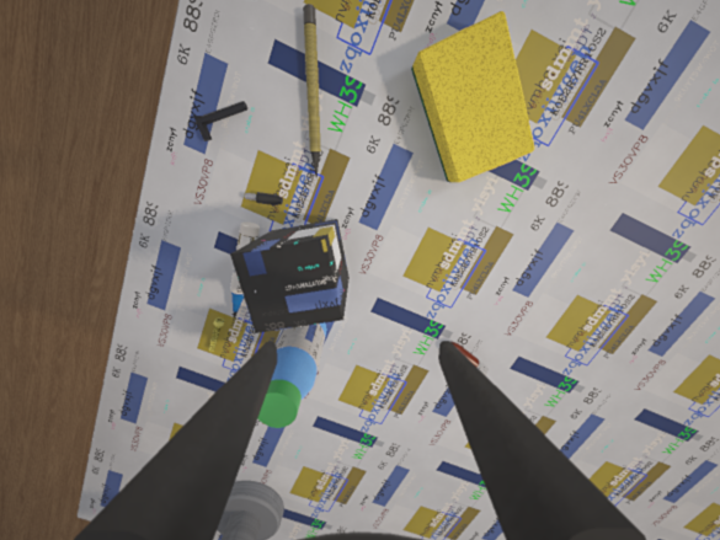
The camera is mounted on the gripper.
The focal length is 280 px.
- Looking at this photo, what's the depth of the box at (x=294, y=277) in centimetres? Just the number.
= 18.1
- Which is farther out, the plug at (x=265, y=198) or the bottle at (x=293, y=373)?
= plug
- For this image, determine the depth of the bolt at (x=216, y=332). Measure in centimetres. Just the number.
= 28.7
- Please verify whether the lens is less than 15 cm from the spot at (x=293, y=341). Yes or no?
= no
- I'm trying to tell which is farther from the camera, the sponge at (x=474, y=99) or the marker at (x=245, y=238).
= marker
